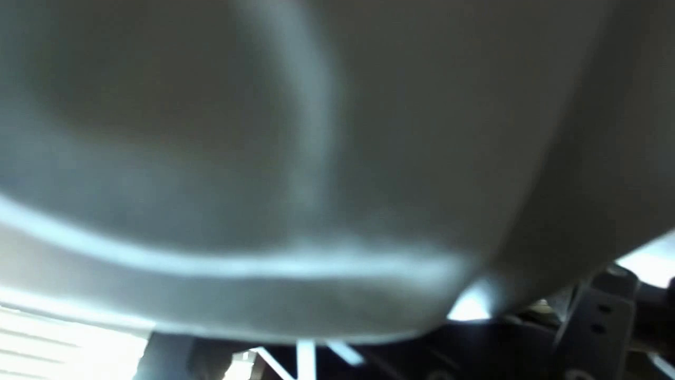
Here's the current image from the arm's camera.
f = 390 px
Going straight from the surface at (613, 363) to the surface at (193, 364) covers 8 centimeters.
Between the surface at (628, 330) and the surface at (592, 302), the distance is 1 centimeter.
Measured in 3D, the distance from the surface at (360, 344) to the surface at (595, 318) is 5 centimeters.
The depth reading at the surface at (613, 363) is 7 centimeters.
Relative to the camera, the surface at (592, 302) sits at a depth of 9 centimeters.
